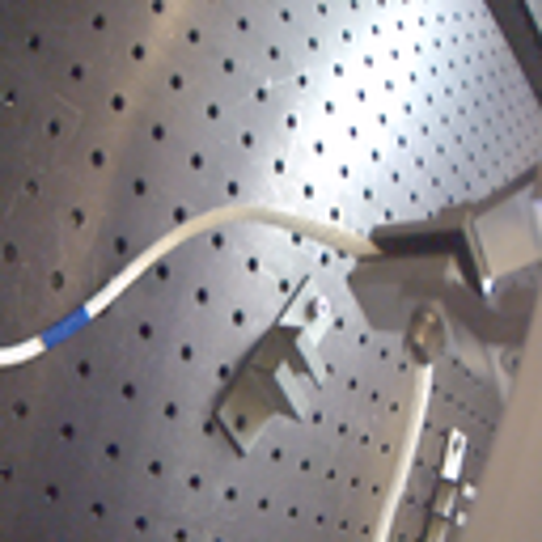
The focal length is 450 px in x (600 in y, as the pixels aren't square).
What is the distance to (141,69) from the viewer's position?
0.710 ft

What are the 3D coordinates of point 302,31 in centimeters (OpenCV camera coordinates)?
(1.8, -12.1, 27.7)

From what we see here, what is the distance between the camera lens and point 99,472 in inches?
8.01

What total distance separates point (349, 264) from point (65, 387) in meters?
0.19

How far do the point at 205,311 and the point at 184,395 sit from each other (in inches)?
1.43

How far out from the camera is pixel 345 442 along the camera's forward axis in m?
0.30

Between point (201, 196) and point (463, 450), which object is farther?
point (463, 450)

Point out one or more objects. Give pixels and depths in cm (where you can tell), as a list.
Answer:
- fixture (277, 378): 23.4 cm
- cable (184, 230)

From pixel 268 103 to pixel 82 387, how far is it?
161 mm

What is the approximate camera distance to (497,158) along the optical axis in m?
0.43

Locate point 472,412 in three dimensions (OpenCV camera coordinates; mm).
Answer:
(193, 102, 399)

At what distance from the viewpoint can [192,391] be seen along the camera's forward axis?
0.23 meters

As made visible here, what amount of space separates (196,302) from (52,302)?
0.252 ft

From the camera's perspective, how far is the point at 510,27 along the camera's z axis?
61.5cm

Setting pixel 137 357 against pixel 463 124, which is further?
pixel 463 124

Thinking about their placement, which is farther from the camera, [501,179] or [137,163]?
[501,179]

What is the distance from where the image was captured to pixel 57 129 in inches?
8.18

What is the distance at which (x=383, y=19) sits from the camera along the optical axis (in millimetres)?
323
